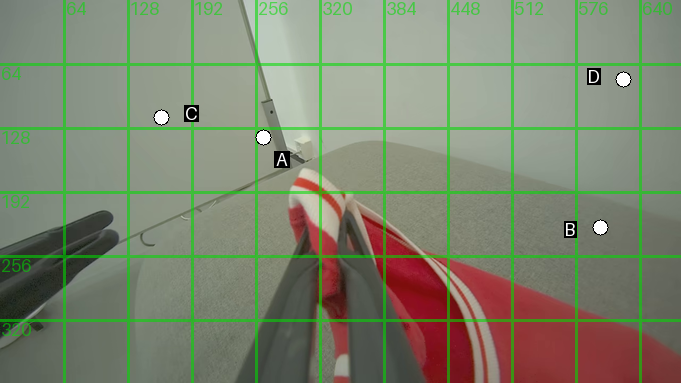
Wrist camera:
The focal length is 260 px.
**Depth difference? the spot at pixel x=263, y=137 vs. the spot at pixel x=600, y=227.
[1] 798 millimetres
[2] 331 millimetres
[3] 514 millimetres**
1

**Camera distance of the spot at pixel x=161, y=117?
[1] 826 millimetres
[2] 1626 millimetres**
1

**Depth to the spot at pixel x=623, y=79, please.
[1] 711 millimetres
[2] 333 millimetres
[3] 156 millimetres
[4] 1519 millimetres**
2

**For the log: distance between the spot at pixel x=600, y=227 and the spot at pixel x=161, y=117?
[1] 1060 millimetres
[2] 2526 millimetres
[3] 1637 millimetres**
1

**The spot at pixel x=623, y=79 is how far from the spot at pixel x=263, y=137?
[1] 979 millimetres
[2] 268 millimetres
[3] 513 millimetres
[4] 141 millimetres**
1

